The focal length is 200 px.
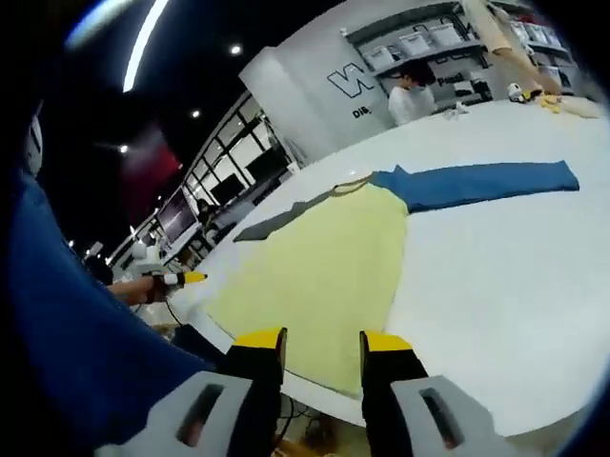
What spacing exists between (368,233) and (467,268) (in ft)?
0.397

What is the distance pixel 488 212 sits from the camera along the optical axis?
4.95 inches

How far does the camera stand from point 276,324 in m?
0.213

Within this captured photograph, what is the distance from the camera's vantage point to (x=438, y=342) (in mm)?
97

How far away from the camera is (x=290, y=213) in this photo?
44.6 cm

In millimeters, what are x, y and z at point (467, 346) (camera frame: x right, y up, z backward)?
(90, -64, -81)

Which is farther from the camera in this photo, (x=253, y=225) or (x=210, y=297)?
(x=253, y=225)

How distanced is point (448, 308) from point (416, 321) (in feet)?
0.081

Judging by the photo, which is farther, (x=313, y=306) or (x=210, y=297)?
(x=210, y=297)

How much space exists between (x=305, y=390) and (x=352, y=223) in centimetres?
20.1

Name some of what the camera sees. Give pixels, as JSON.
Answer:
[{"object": "person", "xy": [410, 95]}]

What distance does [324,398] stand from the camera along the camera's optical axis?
4.54 inches

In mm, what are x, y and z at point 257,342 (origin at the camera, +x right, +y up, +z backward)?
(-28, -50, -86)

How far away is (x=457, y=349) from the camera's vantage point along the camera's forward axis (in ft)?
0.277

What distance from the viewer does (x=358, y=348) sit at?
13.1 cm

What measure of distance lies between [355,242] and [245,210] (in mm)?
2604

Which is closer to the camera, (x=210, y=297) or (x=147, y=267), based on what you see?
(x=147, y=267)

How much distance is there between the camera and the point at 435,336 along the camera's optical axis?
102 millimetres
